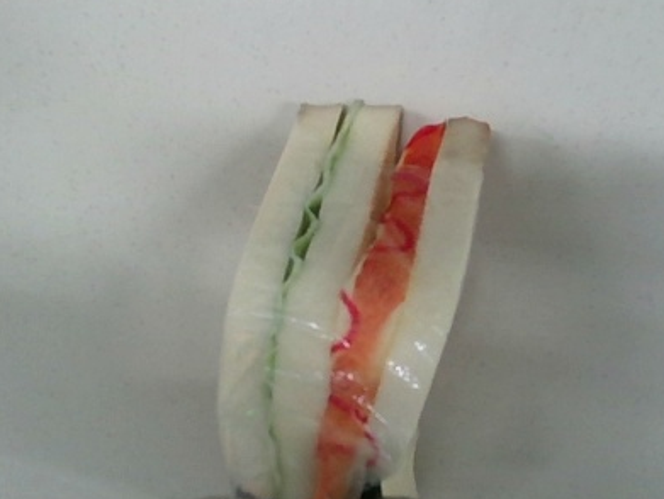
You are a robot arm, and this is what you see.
Operator: From this vantage point, how far off is the sandwich at [338, 350], in m?
Robot: 0.127 meters
Operator: how far away is the spot at pixel [264, 414] from the camera in this shot
Answer in m.
Robot: 0.123 meters
Operator: Depth reading at the spot at pixel [184, 435], in m?
Robot: 0.216 meters
Operator: camera to the spot at pixel [97, 95] distance pls
Answer in m.
Robot: 0.184 meters
Operator: If I'm looking through this camera, how far away is the spot at pixel [544, 416], in m?
Robot: 0.199 meters
